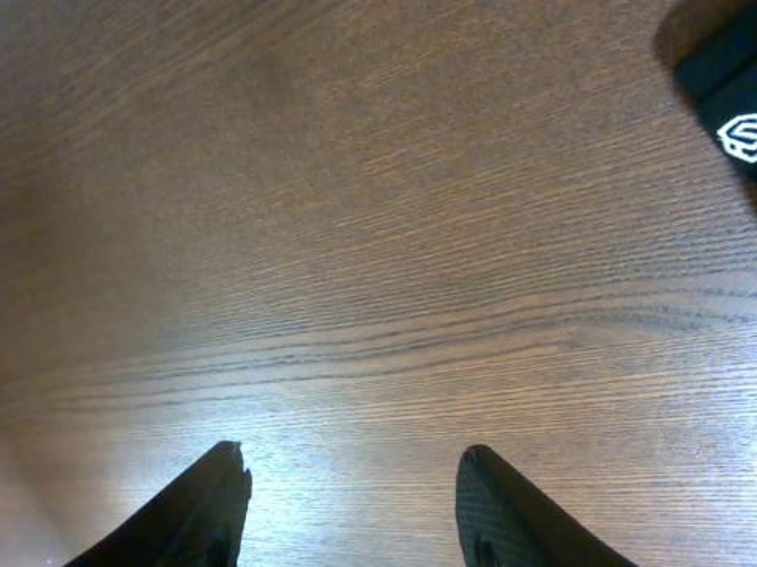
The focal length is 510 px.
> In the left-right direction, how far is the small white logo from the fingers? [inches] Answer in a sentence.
Measured sideways from the fingers, the position of the small white logo is 5.2 inches right.
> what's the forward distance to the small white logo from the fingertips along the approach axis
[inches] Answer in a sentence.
Along the gripper's pointing direction, the small white logo lies ahead of the fingertips by 4.0 inches.
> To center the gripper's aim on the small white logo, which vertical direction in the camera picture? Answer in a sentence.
To aim directly at the small white logo, the end effector must shift, in its own camera frame, up.
